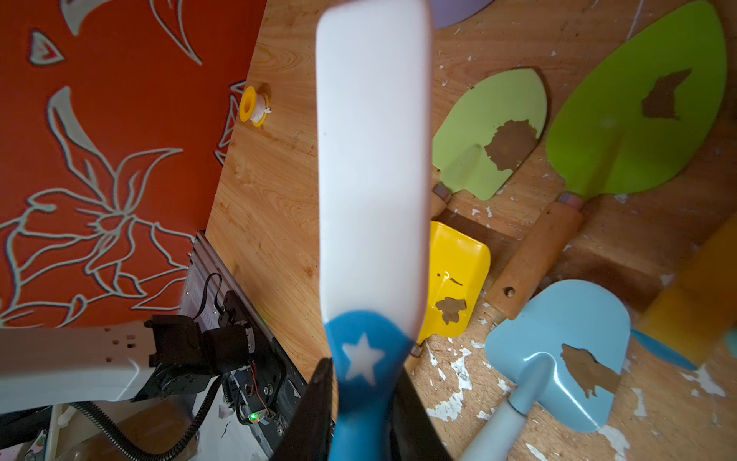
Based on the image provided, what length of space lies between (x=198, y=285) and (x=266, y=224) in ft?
0.95

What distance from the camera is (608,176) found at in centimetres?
17.1

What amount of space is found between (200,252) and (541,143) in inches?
25.86

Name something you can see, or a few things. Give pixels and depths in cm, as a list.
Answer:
- pale green trowel [490,139]: 22.1 cm
- yellow trowel [454,275]: 22.4 cm
- brush [370,160]: 6.2 cm
- bright green trowel [638,108]: 16.4 cm
- light blue trowel [559,339]: 17.6 cm

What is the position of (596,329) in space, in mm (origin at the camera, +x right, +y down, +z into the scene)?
(145, 60, 158)

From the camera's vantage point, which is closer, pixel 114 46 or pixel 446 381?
pixel 446 381

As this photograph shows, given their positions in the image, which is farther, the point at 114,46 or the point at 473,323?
the point at 114,46

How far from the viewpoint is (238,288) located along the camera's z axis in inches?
18.49

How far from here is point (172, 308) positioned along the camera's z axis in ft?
2.12

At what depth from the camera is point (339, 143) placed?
0.06 metres

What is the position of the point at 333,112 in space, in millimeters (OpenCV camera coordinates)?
(-7, -26, 63)

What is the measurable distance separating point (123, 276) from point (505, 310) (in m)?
0.71

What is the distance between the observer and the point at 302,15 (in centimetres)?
41.7

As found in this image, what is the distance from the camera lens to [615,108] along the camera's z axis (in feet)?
0.56

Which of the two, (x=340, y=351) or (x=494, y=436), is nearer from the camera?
(x=340, y=351)

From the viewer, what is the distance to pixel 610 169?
0.560 feet

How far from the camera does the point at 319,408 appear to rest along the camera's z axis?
0.201 ft

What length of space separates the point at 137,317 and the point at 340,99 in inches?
30.54
